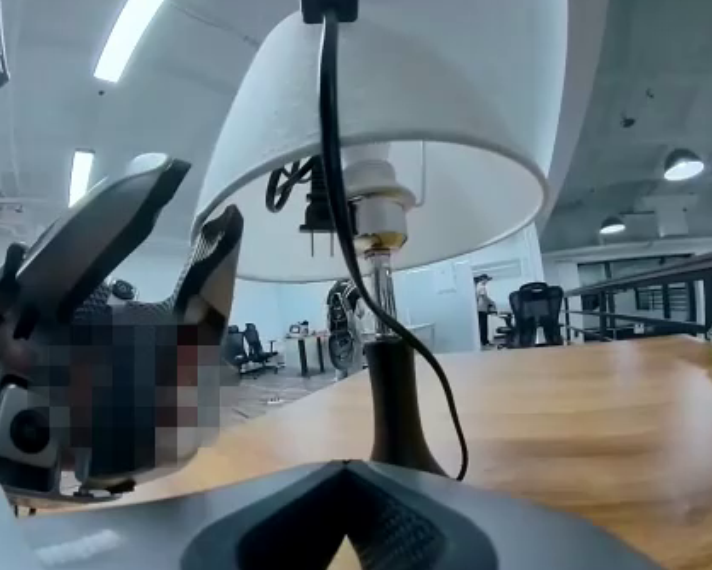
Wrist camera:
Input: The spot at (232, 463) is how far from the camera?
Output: 0.8 ft
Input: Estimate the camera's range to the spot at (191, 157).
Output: 10.4 ft
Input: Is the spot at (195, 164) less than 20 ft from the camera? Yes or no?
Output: Yes
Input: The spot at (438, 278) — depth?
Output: 14.3 ft
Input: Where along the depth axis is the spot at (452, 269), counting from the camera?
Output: 14.3 ft
